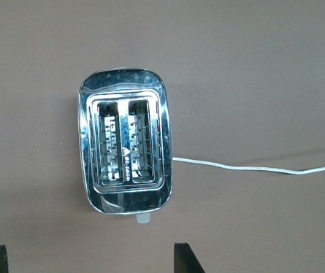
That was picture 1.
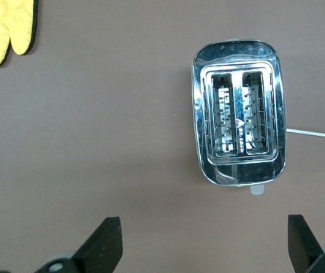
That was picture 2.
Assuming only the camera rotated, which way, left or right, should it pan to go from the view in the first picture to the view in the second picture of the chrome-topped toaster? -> left
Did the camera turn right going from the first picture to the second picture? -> no
